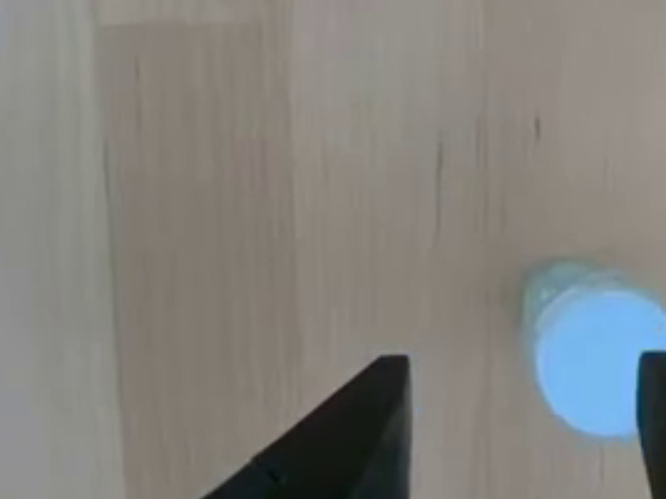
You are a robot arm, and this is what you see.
i need the depth for the surface at column 105, row 286
Answer in cm. Return JSON.
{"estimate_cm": 21.8}
Determine whether the surface at column 401, row 296 or the white cap at column 605, row 358 is closer to the camera. Return JSON.
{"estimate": "white cap at column 605, row 358"}
What's the range from the camera to the surface at column 73, row 222 in cm? Return JSON.
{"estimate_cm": 21.7}
Distance between the surface at column 115, row 98 and the white cap at column 605, row 358 please
Answer in cm. Return JSON.
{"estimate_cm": 13.7}
Estimate how far from the lens the surface at column 371, row 3 is. Answer in cm. Return JSON.
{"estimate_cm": 19.9}
Camera-to-surface at column 115, row 98 range in cm? Return JSON.
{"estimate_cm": 21.2}
Straight-line distance, the surface at column 73, row 222 to the surface at column 140, row 319 in cm? Return JSON.
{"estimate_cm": 2.9}
The surface at column 195, row 115: more than 40 centimetres from the lens or not? Return JSON.
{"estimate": false}
